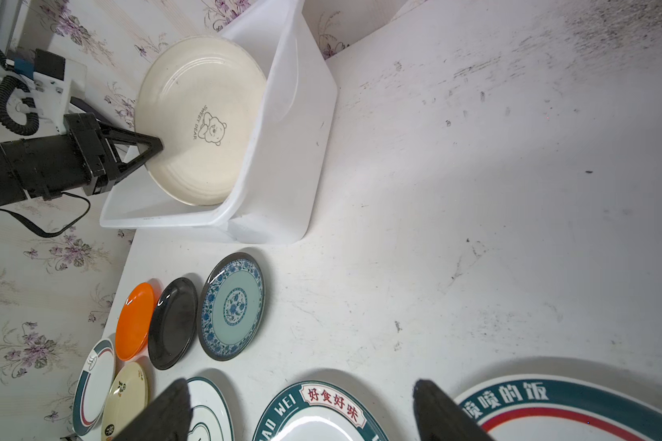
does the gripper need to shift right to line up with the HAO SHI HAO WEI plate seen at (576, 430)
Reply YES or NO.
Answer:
YES
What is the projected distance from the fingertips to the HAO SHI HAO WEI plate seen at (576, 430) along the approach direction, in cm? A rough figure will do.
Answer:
5 cm
